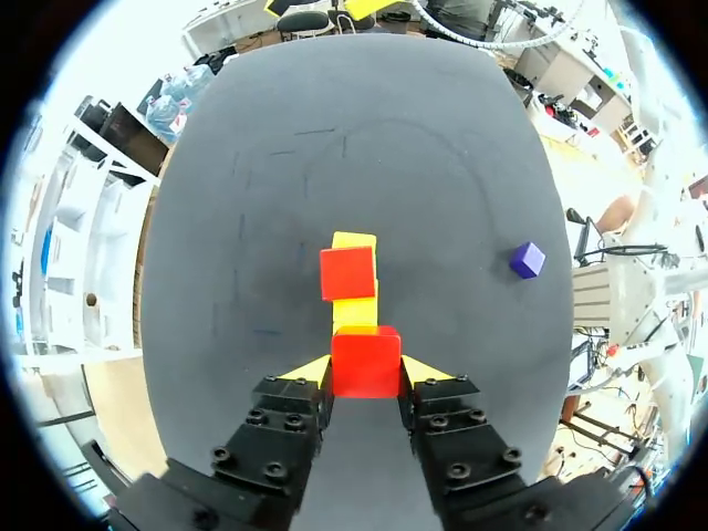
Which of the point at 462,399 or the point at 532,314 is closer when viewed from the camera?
the point at 462,399

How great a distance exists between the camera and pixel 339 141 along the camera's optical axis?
0.278m

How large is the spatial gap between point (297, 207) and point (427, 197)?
157 millimetres

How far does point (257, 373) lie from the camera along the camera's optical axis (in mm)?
234

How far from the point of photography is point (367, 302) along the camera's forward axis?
0.157 m

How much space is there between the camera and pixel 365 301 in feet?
0.515

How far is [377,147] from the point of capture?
275 mm

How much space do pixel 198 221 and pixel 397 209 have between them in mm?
275

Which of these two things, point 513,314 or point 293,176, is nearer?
point 513,314

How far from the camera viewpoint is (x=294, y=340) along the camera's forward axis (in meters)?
0.240

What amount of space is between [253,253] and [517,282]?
12.74 inches

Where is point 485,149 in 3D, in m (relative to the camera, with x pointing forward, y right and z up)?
(0.275, 0.176, 0.176)

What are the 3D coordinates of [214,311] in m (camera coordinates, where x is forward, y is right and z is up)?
(0.245, -0.190, -0.052)

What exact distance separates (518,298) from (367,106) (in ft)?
1.114

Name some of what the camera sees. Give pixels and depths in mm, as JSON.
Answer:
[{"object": "held red cube", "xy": [367, 360], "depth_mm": 99}, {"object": "purple cube", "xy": [528, 259], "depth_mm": 218}]

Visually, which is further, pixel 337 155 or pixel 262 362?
pixel 337 155

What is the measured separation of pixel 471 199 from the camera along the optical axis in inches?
10.31

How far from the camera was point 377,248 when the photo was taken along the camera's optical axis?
25.4 centimetres
